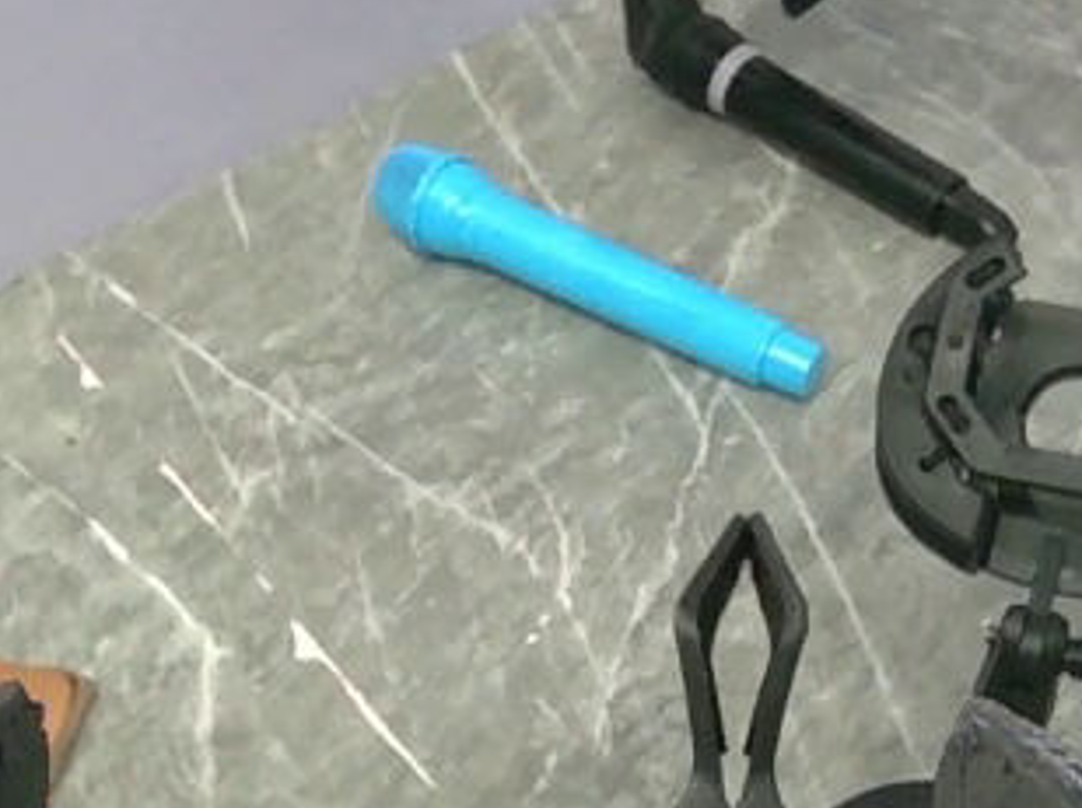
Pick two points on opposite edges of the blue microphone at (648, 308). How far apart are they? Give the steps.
True span ≈ 23.7 cm
Edges: (376, 172), (815, 391)
Apparent span = √((815 - 376)² + (391 - 172)²) = 491 px
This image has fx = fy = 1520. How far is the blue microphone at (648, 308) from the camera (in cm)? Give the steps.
Distance from the camera = focal length · true span / apparent span = 1520 · 23.7 / 491 = 73.4 cm
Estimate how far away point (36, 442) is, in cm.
69.2
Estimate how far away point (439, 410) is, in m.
0.686
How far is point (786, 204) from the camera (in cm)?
75.3
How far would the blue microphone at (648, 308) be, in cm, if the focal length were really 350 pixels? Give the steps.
Distance from the camera = focal length · true span / apparent span = 350 · 23.7 / 491 = 16.9 cm
